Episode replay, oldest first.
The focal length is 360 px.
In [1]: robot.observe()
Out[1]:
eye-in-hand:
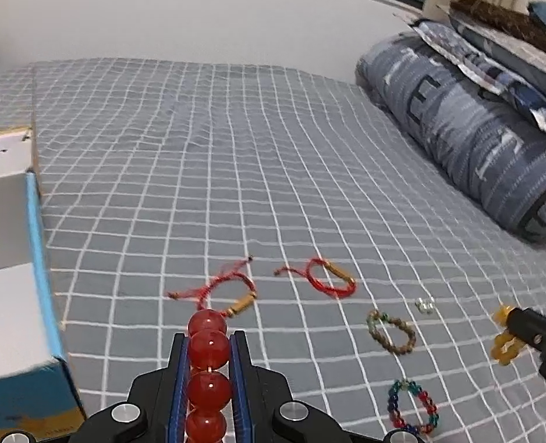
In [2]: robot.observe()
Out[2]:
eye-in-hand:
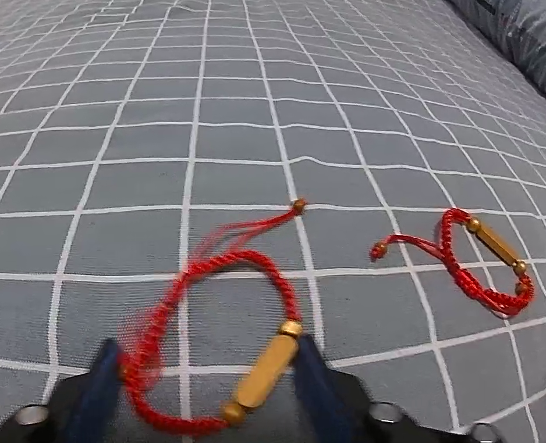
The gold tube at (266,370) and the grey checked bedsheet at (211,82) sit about 214 millimeters from each other.
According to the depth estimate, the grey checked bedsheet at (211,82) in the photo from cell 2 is 252 millimeters from the camera.
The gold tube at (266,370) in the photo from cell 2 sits 108 millimeters from the camera.
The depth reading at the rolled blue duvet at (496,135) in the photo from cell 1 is 702 millimeters.
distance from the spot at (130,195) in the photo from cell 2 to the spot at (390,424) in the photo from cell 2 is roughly 141 millimeters
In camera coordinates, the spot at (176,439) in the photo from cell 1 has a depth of 65 millimeters.
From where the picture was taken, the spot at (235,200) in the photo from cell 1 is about 562 millimeters away.
